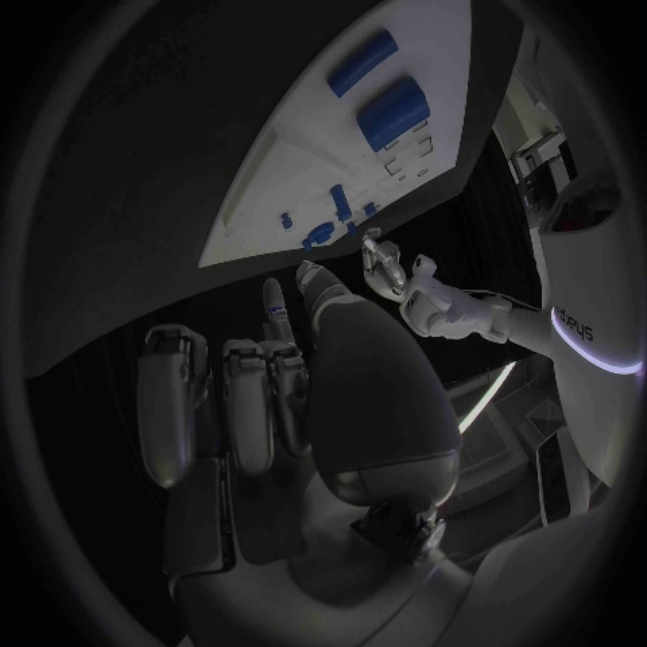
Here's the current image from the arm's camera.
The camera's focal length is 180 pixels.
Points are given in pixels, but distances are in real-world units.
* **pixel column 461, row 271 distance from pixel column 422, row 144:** 1122 millimeters.
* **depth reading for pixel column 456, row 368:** 1077 millimeters.
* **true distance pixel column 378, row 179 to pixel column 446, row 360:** 1252 millimeters.
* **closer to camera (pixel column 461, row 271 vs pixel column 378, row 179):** Pixel column 378, row 179.
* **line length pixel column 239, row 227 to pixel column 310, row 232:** 180 millimeters.
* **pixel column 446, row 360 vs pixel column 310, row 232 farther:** Pixel column 446, row 360.
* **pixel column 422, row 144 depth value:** 143 millimeters.
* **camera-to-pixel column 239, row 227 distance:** 193 millimeters.
